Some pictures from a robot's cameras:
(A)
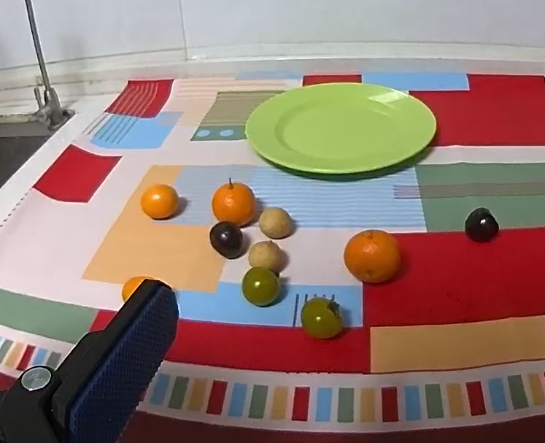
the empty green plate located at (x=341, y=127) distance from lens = 0.519 meters
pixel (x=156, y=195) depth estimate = 0.410 meters
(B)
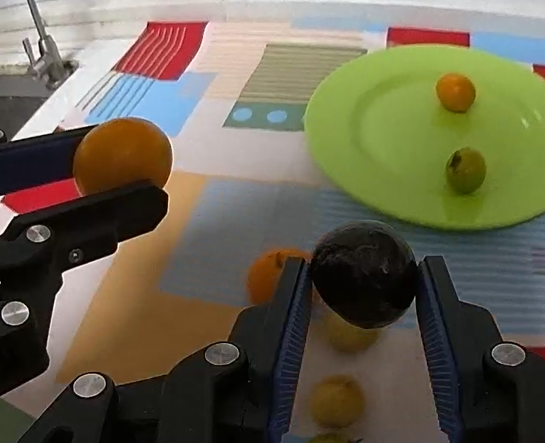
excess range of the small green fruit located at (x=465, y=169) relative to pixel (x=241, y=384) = 0.184 meters
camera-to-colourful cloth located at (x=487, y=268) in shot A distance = 0.324 meters
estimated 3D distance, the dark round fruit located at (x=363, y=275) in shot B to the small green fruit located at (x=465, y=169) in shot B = 0.190 meters
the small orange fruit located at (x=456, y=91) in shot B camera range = 0.318 meters
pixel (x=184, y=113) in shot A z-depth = 0.603 meters
